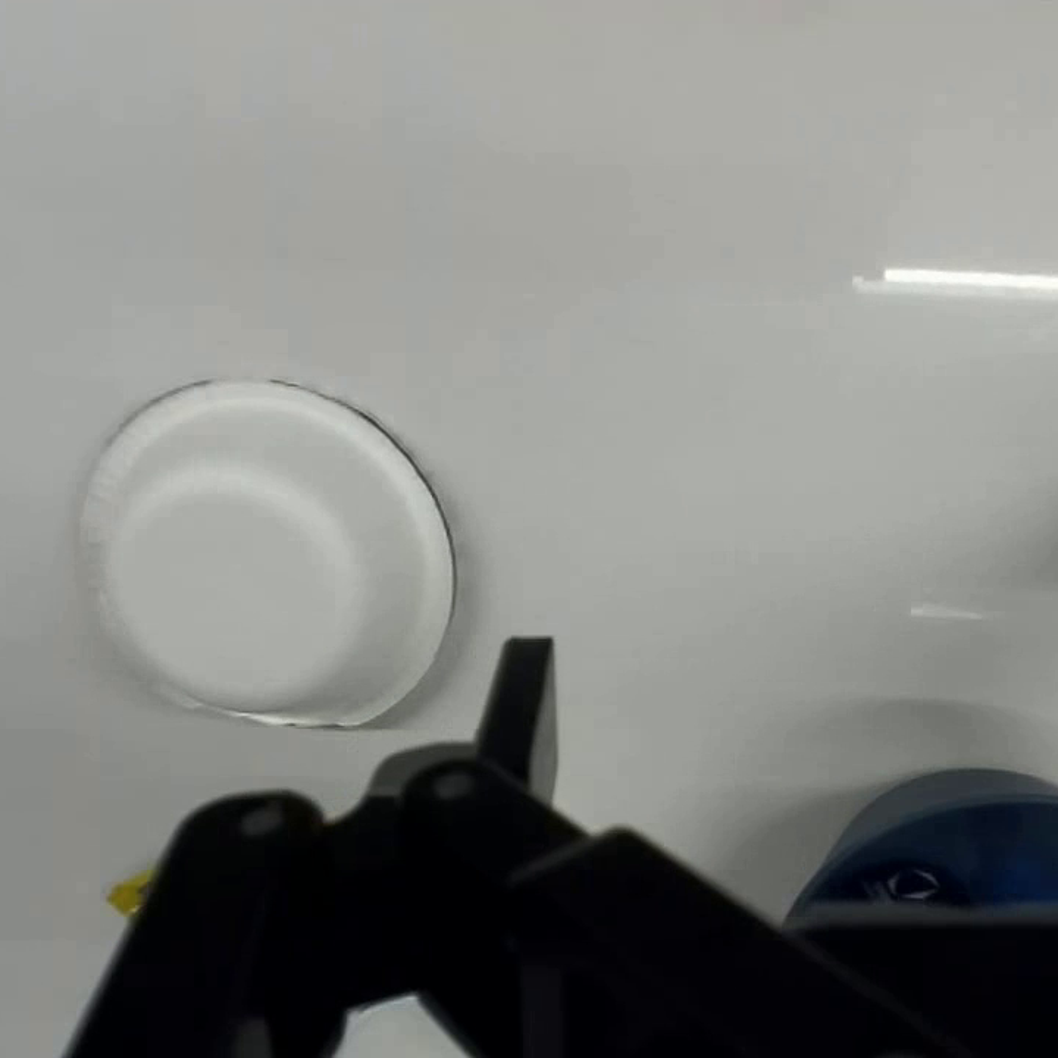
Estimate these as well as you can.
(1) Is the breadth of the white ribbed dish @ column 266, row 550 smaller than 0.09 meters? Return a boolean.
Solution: False
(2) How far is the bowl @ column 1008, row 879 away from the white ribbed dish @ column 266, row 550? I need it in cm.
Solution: Around 34.0 centimeters, point to point.
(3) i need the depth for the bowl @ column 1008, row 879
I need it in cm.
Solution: Somewhere near 46.0 centimeters.
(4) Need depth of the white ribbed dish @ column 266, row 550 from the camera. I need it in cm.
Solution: That's 43.6 centimeters.
